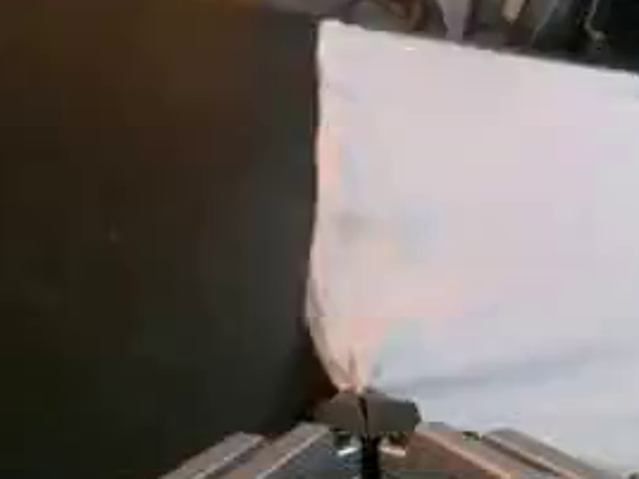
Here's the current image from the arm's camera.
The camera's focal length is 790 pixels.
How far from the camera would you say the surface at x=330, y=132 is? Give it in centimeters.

46.4 centimeters

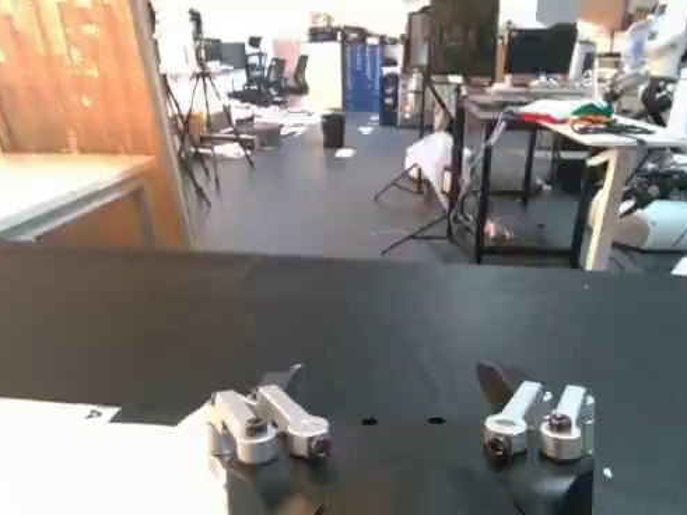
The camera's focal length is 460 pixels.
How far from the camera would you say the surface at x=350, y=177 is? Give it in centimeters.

411.7 centimeters

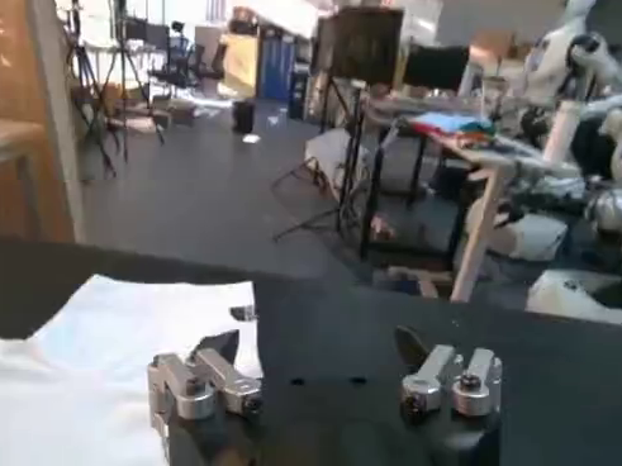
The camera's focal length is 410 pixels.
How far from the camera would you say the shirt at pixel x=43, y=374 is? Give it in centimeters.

32.2 centimeters

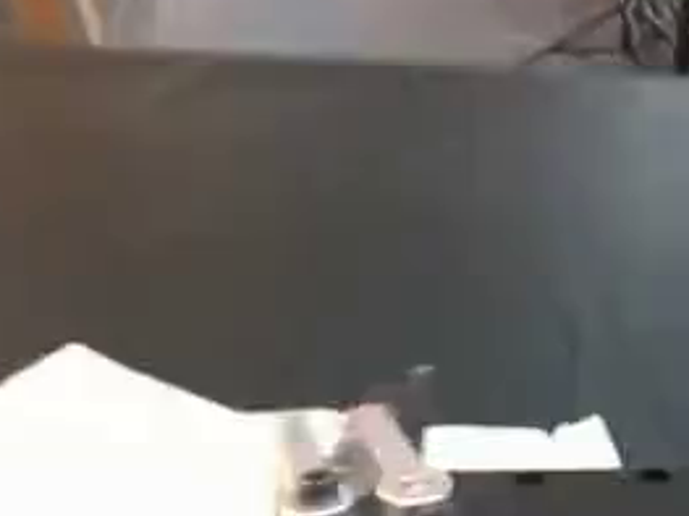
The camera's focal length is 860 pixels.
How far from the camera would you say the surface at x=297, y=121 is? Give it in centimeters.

47.4 centimeters

